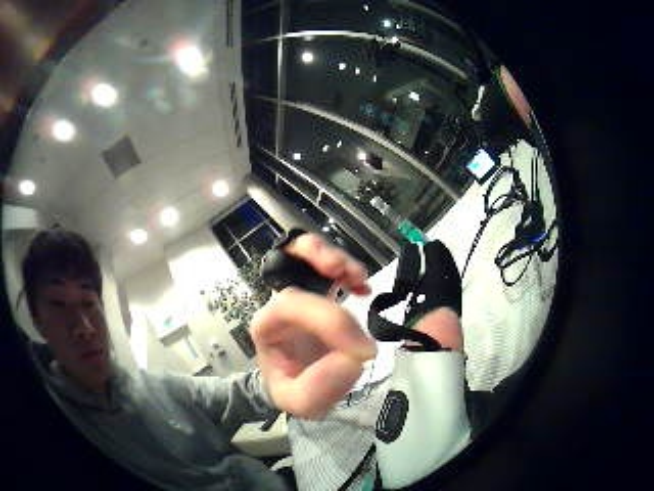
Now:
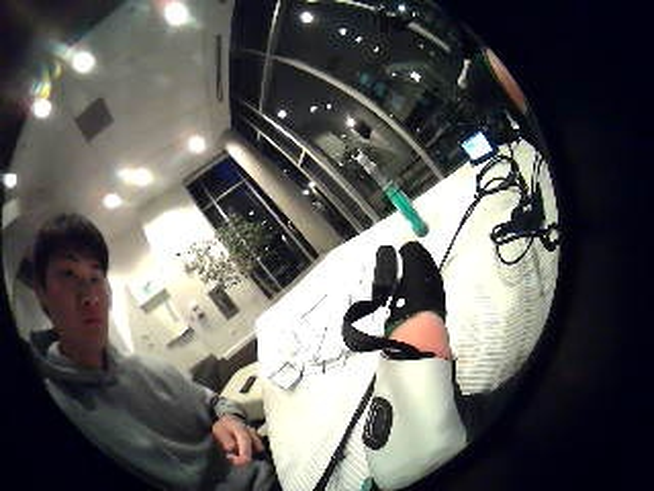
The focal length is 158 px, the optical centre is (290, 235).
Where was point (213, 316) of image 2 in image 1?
[234, 354]
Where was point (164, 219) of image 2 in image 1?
[189, 257]
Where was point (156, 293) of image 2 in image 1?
[176, 328]
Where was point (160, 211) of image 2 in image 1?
[185, 249]
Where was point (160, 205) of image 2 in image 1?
[186, 244]
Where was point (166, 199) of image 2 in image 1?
[192, 238]
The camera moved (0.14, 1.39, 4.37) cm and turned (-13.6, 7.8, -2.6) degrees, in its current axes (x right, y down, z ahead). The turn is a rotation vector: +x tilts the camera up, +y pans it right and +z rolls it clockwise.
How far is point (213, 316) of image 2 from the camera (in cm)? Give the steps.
In image 1: (234, 354)
Lens distortion: too large to triangulate
Estimated depth ~ 298.9 cm
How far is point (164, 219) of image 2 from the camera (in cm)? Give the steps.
In image 1: (189, 257)
Lens distortion: too large to triangulate
Estimated depth ~ 327.2 cm
